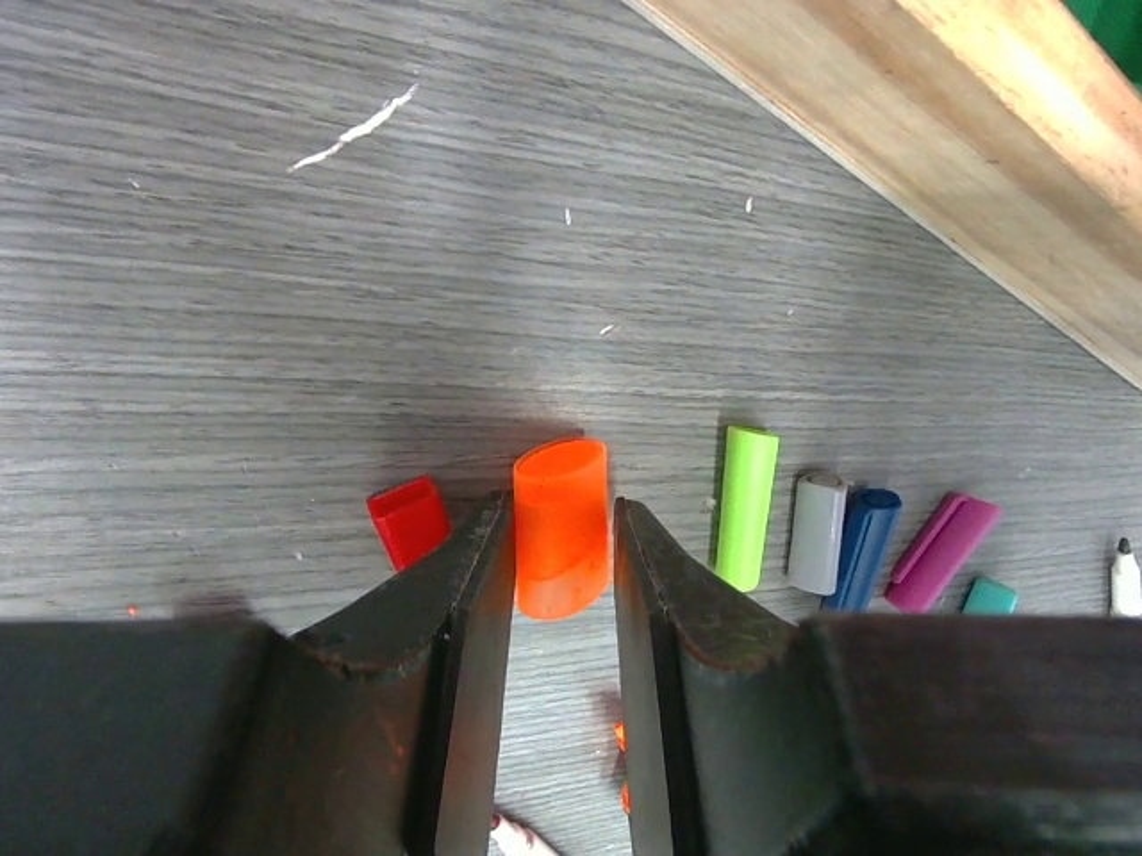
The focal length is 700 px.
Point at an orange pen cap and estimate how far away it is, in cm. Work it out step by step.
Position in the image: (561, 477)
Edge pixels: (559, 441), (565, 617)
Size in the image = sqrt((565 - 559)^2 + (617 - 441)^2) = 176 px
Actual size: about 3.8 cm
Depth = focal length * actual size / size in the image = 700 * 3.8 / 176 = 15.1 cm
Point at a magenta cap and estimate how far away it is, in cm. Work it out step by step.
Position in the image: (966, 518)
Edge pixels: (918, 535), (960, 566)
Size in the image = sqrt((960 - 918)^2 + (566 - 535)^2) = 52 px
Actual size: about 1.5 cm
Depth = focal length * actual size / size in the image = 700 * 1.5 / 52 = 20.2 cm
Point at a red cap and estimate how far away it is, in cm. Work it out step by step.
Position in the image: (411, 518)
Edge pixels: (381, 535), (443, 507)
Size in the image = sqrt((443 - 381)^2 + (535 - 507)^2) = 68 px
Actual size: about 1.3 cm
Depth = focal length * actual size / size in the image = 700 * 1.3 / 68 = 13.4 cm
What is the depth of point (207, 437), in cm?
12.5
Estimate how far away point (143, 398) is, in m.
0.119
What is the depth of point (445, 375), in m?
0.138
